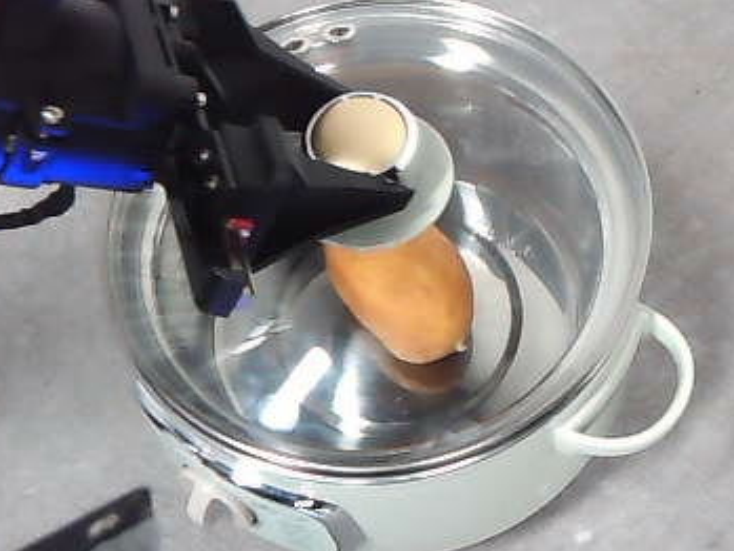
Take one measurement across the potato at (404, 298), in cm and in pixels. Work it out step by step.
Actual size ≈ 6.1 cm
Edges: (348, 308), (472, 288)
Size in pixels = √((472 − 348)² + (308 − 288)²) = 126 px
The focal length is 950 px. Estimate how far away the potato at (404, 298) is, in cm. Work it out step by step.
Distance = focal length × actual size / size in pixels = 950 × 6.1 / 126 = 46.0 cm
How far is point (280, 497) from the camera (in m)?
0.396
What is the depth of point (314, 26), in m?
0.462
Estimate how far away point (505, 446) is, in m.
0.377
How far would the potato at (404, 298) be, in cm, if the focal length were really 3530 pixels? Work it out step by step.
Distance = focal length × actual size / size in pixels = 3530 × 6.1 / 126 = 170.9 cm
